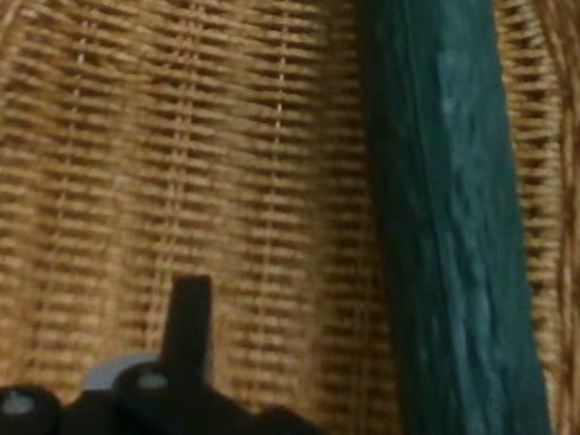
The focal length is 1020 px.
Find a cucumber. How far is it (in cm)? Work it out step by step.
Location: (442, 142)
Edge pixels: (369, 132), (506, 113)
Apparent size = sqrt((506 - 369)**2 + (132 - 113)**2) = 138 px
Actual size ~ 3.5 cm
Depth = focal length * actual size / apparent size = 1020 * 3.5 / 138 = 25.9 cm
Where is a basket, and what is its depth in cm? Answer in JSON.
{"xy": [61, 142], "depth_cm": 30.3}
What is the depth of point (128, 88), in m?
0.305
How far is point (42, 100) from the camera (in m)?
0.305
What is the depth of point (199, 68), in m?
0.306
